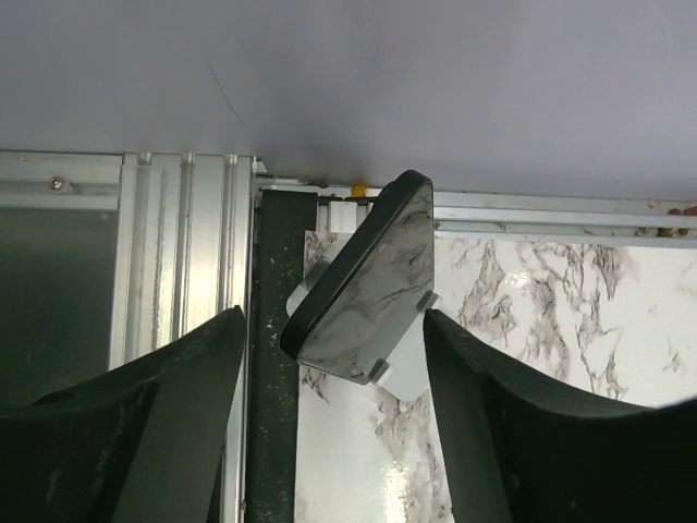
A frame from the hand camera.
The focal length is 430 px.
Q1. Could you check if the point at (312, 114) is closer to the camera than 3.9 inches? Reply YES or NO.
A1. NO

Q2. At what distance from the camera does the point at (449, 421) appear (inches)?
A2. approximately 4.5 inches

Q3. Tell me if the point at (609, 146) is nearer to the camera than 20 inches. Reply YES or NO.
A3. YES

Q4. Estimate the real-world distance between the point at (460, 471) and the point at (342, 47). [inches]
A4. approximately 6.2 inches

Q5. Looking at this photo, what's the depth of the point at (342, 47) (inches)?
A5. approximately 6.7 inches

